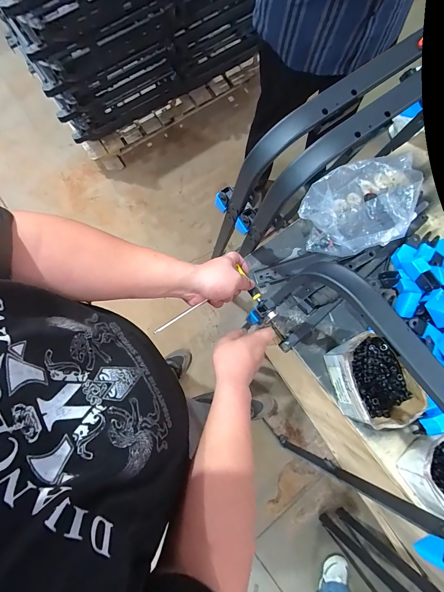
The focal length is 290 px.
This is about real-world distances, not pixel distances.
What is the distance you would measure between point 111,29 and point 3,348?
1.304 metres

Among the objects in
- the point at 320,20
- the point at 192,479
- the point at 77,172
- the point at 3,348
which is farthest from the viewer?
the point at 77,172

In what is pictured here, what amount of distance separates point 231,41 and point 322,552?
236.0cm

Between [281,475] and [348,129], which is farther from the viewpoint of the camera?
[281,475]

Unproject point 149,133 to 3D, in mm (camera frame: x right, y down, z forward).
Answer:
(-391, -878, 1545)

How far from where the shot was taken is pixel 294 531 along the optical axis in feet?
4.108

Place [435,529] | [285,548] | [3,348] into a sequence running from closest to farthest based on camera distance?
[3,348]
[435,529]
[285,548]

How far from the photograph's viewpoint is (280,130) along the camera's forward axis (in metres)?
0.371

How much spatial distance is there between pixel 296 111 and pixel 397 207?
346 mm

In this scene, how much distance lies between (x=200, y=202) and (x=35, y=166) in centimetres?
98.3

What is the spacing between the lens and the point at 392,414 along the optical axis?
0.558 metres

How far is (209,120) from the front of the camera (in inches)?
63.79

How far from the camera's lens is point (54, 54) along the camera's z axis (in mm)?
987

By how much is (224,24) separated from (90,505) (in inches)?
67.57

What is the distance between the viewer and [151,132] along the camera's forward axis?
5.055ft

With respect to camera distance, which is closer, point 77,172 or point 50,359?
point 50,359

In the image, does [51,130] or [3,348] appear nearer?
[3,348]

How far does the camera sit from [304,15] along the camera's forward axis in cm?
65.2

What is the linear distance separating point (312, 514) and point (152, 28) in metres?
2.130

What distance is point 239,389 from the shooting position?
1.420 ft

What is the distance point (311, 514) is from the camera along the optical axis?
1278 mm

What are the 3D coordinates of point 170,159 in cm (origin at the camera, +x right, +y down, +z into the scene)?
(-29.0, -77.4, 161.5)

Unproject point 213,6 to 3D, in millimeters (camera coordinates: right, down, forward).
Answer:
(-34, -1181, 1165)
